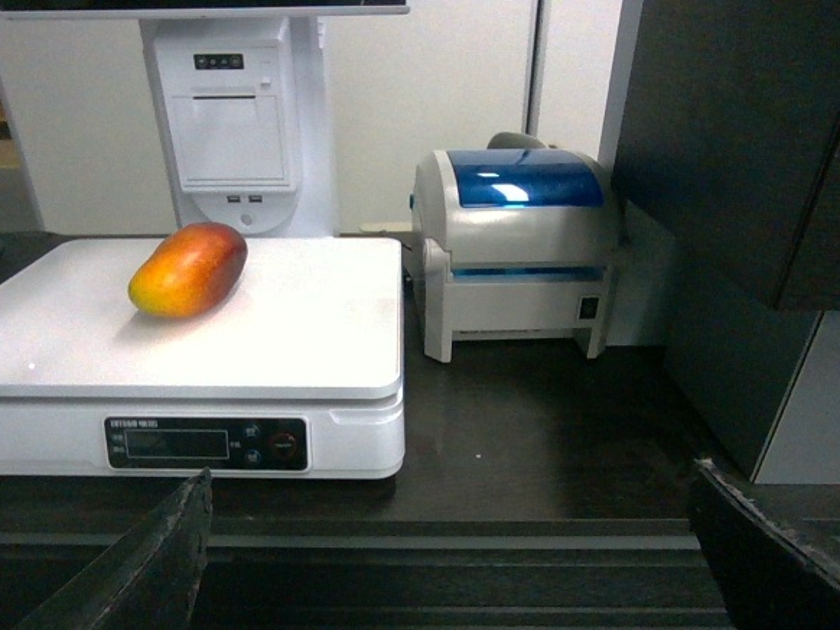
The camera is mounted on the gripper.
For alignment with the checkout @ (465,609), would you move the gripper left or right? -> right
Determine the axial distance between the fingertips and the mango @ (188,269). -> about 31.7 centimetres
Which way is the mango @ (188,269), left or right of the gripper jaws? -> left
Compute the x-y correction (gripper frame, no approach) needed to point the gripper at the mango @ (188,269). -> left by 16.1 centimetres, down by 8.5 centimetres
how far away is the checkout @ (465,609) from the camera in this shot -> about 42.0 centimetres
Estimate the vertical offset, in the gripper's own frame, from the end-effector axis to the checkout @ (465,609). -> down by 29.6 centimetres
